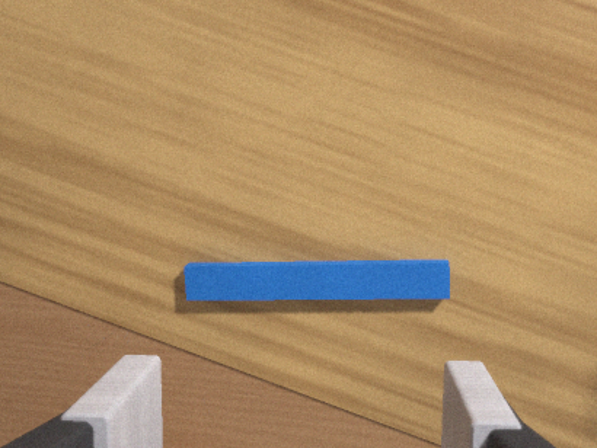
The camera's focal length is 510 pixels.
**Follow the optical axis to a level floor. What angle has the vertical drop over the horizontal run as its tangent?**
75°

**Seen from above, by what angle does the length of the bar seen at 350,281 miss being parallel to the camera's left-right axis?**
3°

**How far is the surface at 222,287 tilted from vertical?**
90°

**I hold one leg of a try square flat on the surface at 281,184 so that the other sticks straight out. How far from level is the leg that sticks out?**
90°

